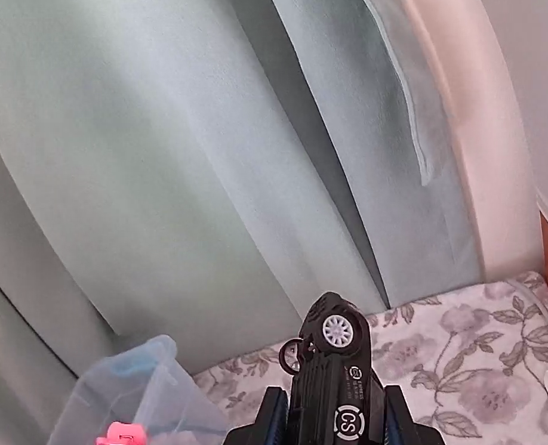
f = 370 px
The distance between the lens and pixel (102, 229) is 15.6in.
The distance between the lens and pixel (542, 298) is 13.1in.
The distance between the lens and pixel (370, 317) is 17.6in.
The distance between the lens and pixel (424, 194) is 14.2in.
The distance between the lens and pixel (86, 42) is 12.2in.
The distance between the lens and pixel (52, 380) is 17.5in.
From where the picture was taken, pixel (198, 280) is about 17.5in away.
